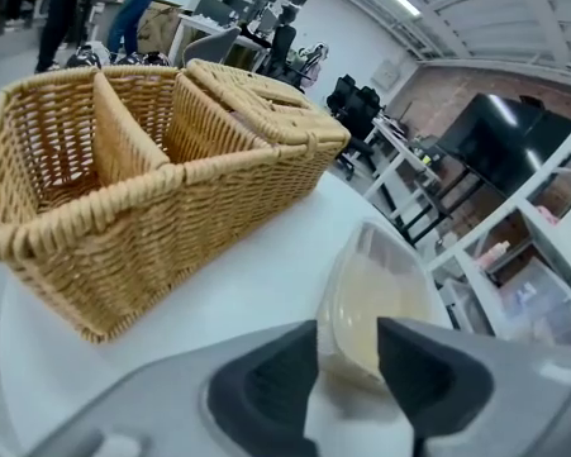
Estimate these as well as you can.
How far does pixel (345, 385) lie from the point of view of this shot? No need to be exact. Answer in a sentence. It's about 11 centimetres away.
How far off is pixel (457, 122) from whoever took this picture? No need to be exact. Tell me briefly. 113 centimetres.
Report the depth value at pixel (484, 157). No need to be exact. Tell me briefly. About 83 centimetres from the camera.
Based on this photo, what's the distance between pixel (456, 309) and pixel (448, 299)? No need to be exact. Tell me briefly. Roughly 6 centimetres in a straight line.
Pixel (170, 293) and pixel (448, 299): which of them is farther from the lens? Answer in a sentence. Pixel (448, 299) is more distant.
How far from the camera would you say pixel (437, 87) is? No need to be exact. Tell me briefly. 207 centimetres from the camera.
